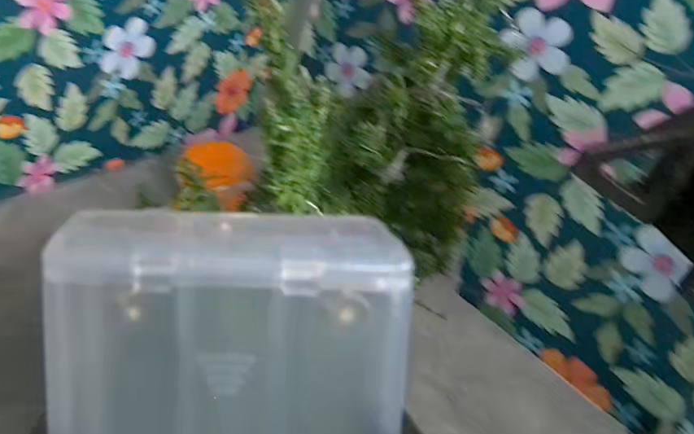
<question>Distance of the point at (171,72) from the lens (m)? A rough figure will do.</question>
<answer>0.79 m</answer>
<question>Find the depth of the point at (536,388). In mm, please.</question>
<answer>818 mm</answer>
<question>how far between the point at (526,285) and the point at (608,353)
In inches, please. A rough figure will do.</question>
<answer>5 in</answer>
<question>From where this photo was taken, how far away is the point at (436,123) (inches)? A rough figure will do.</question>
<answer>22 in</answer>
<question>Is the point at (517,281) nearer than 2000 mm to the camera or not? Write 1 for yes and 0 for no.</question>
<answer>1</answer>
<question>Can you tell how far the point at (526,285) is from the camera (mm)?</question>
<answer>914 mm</answer>
